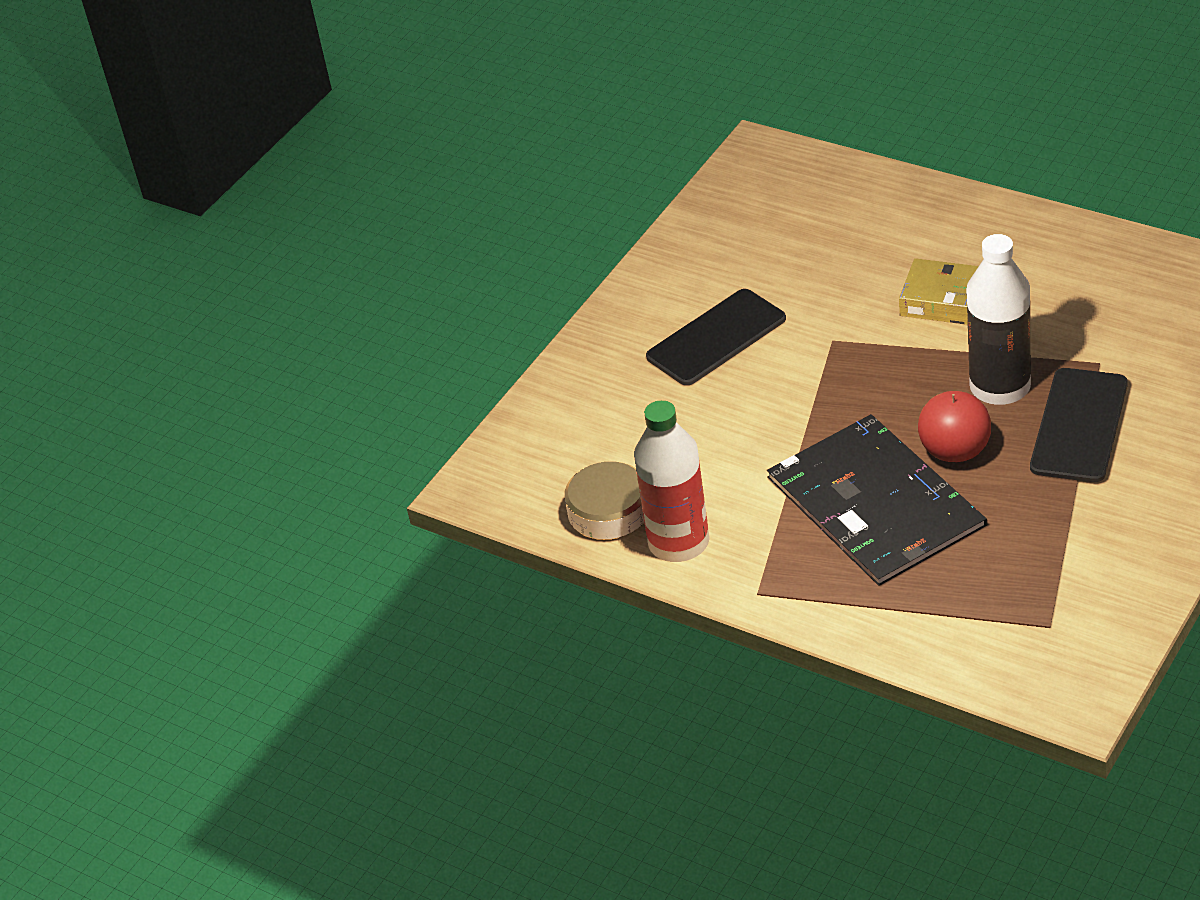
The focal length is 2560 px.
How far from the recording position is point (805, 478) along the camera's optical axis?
2590 millimetres

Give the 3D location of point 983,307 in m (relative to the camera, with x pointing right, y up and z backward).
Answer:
(0.384, 0.143, -2.563)

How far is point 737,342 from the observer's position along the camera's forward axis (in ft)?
9.048

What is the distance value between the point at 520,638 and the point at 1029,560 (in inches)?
46.26

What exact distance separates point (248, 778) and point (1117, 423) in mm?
1360

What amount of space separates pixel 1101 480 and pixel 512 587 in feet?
4.033

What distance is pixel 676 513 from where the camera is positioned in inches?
98.35

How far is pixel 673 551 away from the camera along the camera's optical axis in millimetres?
2535

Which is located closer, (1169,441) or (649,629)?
(1169,441)

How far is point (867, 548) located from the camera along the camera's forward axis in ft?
8.232

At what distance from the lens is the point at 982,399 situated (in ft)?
8.703

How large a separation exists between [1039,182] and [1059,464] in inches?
63.63

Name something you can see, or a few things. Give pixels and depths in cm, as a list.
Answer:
- can [604,501]: 257.0 cm
- phone [1079,425]: 259.9 cm

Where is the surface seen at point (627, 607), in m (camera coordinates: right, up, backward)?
(0.038, -0.218, -3.542)

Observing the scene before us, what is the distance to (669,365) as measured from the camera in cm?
274.5

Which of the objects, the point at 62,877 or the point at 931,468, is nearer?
the point at 931,468

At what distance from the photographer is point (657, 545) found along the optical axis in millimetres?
2539
